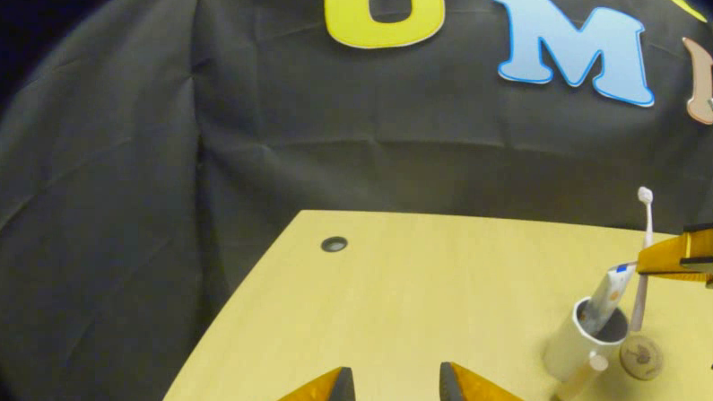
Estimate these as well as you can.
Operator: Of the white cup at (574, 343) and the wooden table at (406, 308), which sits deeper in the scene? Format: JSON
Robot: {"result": "wooden table"}
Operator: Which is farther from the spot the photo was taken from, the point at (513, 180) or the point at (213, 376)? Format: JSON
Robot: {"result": "point at (513, 180)"}
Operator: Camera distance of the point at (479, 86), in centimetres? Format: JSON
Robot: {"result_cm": 57.3}
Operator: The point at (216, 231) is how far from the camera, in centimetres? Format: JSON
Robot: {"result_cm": 84.7}
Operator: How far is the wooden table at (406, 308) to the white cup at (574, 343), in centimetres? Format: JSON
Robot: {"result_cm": 25.8}
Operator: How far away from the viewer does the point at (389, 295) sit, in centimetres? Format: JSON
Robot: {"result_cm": 43.8}
